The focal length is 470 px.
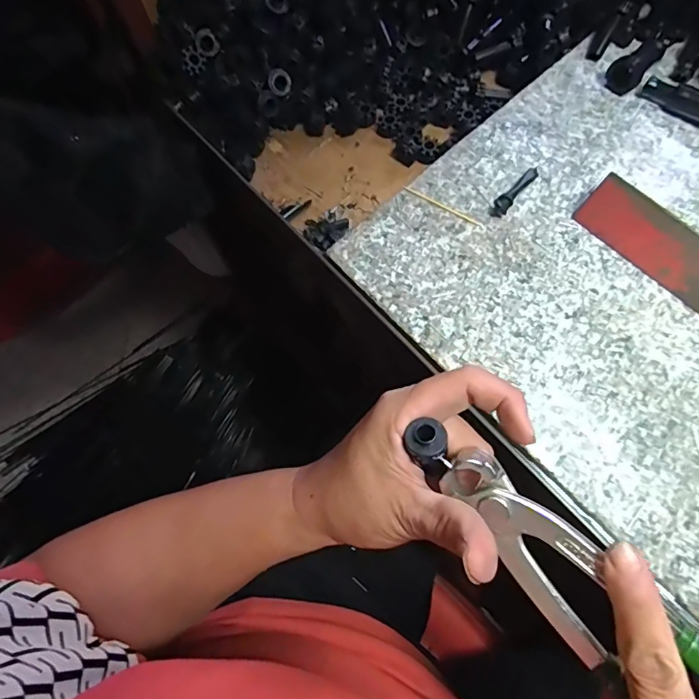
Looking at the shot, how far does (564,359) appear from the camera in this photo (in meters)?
0.301

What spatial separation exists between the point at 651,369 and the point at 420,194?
19.2cm

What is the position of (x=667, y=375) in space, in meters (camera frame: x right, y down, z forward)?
(0.201, 0.016, 0.298)

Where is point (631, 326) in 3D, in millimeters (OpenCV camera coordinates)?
(184, -15, 308)

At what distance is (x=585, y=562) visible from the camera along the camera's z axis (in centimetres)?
19.2

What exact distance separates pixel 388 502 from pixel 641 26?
1.420 ft

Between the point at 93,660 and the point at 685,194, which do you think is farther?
the point at 685,194

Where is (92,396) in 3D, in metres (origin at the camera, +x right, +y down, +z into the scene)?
(-0.622, 0.114, 1.142)

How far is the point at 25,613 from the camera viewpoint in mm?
225

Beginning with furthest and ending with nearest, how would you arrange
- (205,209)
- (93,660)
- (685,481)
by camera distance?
1. (205,209)
2. (685,481)
3. (93,660)

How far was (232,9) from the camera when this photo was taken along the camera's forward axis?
36.6 centimetres

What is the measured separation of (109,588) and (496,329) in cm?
27.4

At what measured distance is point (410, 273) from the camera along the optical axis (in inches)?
12.70

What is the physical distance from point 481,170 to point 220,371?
0.810 metres

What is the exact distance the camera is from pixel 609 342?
11.99 inches

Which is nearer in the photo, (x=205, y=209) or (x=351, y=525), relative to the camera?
(x=351, y=525)

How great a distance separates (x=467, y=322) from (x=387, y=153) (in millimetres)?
165

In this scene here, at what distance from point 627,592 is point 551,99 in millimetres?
345

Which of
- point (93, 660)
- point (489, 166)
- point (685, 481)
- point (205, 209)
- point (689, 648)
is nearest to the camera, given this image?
point (689, 648)

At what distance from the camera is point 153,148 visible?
1.213ft

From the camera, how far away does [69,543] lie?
28.4 centimetres

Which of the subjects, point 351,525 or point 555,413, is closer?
point 351,525

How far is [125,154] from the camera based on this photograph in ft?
1.249
